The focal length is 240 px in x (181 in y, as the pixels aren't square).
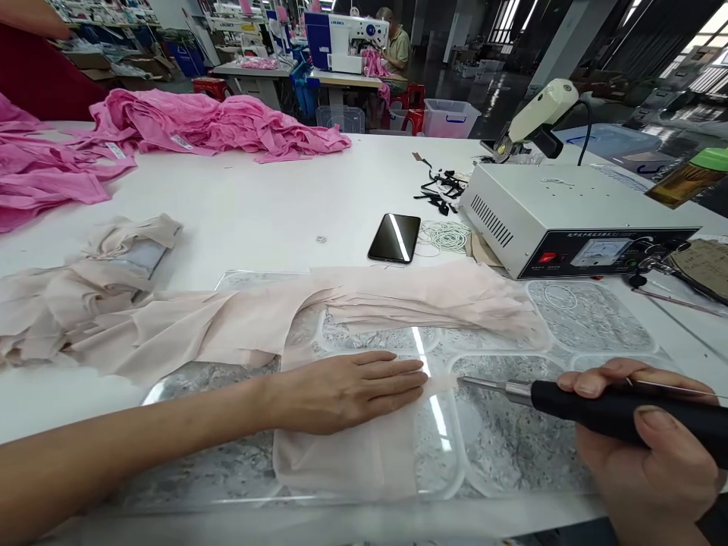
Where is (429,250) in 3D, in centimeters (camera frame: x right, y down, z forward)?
(12.4, -5.5, 42.9)

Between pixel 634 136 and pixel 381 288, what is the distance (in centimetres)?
196.9

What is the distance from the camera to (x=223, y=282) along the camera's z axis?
357 millimetres

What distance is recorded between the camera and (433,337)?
0.293 metres

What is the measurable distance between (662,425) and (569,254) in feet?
0.980

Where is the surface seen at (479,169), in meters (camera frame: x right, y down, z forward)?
(0.231, -0.271, 0.452)

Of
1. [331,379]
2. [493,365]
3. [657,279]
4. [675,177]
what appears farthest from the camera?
[675,177]

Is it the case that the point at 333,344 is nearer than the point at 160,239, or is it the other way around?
the point at 333,344

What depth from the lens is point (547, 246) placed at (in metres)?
0.318

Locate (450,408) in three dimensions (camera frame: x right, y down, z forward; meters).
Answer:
(0.090, 0.186, 0.237)

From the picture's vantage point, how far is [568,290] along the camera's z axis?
0.357 metres

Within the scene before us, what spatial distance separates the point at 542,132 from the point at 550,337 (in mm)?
697

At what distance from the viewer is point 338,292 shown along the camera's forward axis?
12.78 inches

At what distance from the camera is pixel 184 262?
1.371 ft

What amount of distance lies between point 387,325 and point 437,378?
0.312 feet

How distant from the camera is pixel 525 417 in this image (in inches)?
9.08

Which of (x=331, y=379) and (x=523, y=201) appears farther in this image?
(x=523, y=201)

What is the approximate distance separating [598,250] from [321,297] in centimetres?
42.2

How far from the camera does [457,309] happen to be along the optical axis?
289 mm

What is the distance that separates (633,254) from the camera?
1.134 ft

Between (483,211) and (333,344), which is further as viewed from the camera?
(483,211)

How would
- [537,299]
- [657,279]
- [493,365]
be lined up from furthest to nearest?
1. [657,279]
2. [537,299]
3. [493,365]

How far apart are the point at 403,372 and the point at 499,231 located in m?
0.344
